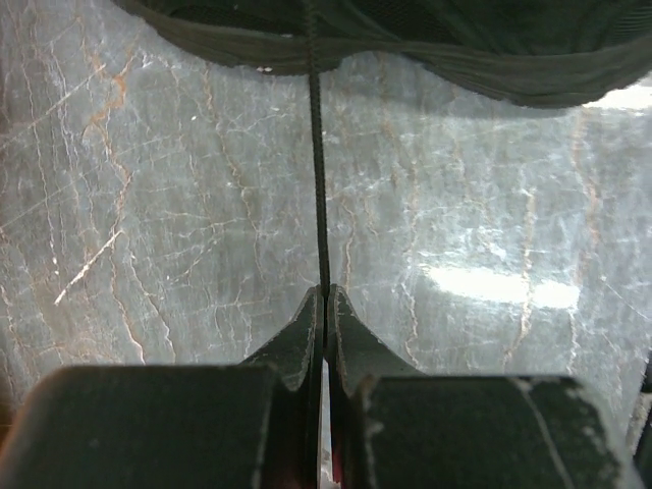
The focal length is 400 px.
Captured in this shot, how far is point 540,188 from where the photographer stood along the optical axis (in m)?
0.196

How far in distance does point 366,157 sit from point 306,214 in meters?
0.043

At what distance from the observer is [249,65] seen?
199 mm

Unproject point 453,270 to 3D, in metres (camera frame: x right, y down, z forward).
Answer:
(0.063, 0.013, 0.207)

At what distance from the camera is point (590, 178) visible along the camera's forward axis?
0.192m

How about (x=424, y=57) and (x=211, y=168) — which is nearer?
(x=424, y=57)

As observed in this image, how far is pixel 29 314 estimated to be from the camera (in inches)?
9.62

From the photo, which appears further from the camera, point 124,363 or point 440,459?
point 124,363

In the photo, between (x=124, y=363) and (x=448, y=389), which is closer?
(x=448, y=389)

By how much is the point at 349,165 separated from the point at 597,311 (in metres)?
0.146

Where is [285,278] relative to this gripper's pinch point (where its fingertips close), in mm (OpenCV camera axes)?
(-24, -1, 71)

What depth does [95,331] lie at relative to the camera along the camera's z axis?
0.789 ft

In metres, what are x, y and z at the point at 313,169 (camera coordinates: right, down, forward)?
(-0.010, -0.040, 0.208)

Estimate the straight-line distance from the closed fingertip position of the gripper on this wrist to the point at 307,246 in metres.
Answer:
0.070

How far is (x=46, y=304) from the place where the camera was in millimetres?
242

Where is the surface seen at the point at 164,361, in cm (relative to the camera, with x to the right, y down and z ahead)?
(-10.0, 6.9, 23.7)

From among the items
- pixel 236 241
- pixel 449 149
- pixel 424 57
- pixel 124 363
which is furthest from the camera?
pixel 124 363

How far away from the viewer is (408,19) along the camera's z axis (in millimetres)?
137

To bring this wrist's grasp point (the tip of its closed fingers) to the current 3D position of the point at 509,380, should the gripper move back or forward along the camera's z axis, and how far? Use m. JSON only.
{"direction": "back", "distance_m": 0.116}

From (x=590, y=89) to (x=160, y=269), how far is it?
0.228 metres

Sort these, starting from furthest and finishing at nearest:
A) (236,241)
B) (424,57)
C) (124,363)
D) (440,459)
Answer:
(124,363), (236,241), (424,57), (440,459)

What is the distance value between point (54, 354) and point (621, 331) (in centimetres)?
32.5

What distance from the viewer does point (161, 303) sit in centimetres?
23.2

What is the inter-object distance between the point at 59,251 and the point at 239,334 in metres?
0.119

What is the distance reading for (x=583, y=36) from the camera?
12.5 centimetres

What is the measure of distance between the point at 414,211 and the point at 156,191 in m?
0.141

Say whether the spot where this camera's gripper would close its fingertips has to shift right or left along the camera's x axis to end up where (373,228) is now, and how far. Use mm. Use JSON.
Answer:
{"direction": "right", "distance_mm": 23}
